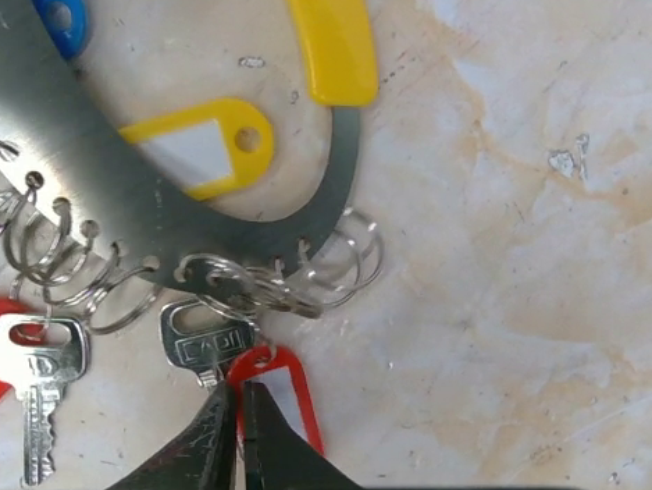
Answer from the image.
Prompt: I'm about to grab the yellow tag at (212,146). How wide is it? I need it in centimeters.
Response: It's about 3 centimeters across.

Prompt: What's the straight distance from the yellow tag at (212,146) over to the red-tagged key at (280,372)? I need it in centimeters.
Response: Straight line: 6 centimeters.

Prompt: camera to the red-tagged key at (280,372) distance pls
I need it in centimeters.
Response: The camera is 15 centimeters from the red-tagged key at (280,372).

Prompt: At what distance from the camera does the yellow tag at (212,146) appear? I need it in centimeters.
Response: Around 13 centimeters.

